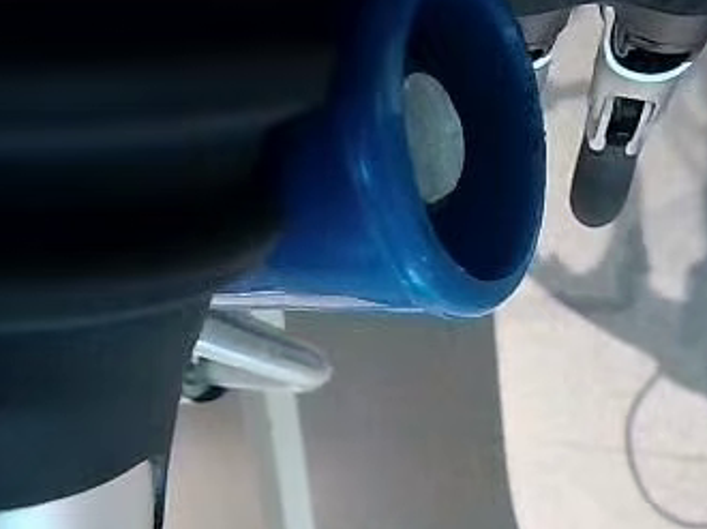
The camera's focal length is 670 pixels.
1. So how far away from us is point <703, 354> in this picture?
about 51.6 cm
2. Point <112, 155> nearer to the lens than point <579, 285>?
yes
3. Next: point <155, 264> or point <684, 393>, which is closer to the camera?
point <155, 264>
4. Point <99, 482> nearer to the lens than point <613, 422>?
yes
